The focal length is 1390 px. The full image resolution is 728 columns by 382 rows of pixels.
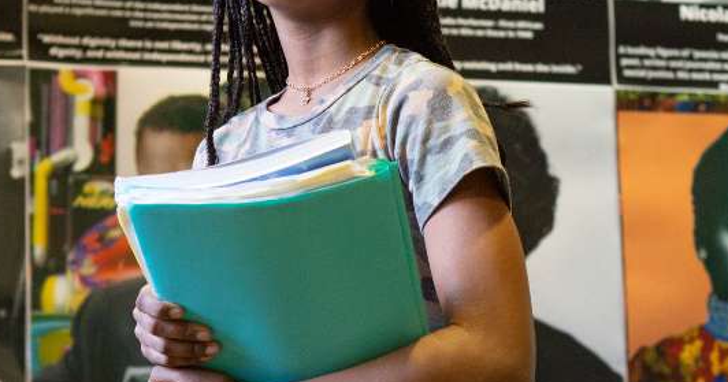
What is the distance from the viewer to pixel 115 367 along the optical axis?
8.15ft

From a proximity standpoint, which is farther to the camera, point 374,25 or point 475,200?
point 374,25

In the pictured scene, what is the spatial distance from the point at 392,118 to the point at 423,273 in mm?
143

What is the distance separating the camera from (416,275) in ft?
3.67

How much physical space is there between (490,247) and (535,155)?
1581 mm

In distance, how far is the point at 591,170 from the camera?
2.75 metres

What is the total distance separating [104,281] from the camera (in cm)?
249

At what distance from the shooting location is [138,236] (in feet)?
3.67

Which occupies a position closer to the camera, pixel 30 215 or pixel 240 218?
pixel 240 218

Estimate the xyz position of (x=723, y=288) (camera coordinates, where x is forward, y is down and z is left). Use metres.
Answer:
(2.79, 0.20, -0.72)

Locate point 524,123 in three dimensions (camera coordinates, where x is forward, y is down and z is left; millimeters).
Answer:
(2719, -131, -315)

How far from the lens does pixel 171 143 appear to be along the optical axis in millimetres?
2543

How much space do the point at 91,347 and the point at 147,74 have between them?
0.51 meters

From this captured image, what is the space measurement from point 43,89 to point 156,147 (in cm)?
23

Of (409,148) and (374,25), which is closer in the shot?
(409,148)

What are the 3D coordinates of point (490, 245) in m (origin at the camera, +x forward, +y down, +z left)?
(1.16, 0.05, -0.11)

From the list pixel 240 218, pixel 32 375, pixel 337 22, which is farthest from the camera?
pixel 32 375

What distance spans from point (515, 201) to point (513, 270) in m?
1.54

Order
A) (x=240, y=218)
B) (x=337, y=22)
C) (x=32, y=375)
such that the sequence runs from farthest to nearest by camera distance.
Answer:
1. (x=32, y=375)
2. (x=337, y=22)
3. (x=240, y=218)

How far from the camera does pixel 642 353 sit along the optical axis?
8.96ft

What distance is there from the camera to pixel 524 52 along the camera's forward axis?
9.00 feet

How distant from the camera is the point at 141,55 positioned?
2.57 meters

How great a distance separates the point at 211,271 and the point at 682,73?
1.90 metres
